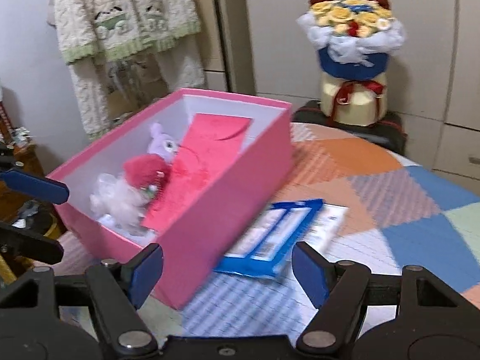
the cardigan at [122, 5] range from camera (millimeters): 932
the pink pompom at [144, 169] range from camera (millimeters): 377
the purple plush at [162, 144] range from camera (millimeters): 462
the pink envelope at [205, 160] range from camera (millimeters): 398
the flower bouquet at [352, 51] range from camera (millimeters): 644
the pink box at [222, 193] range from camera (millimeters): 319
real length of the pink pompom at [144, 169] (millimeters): 60
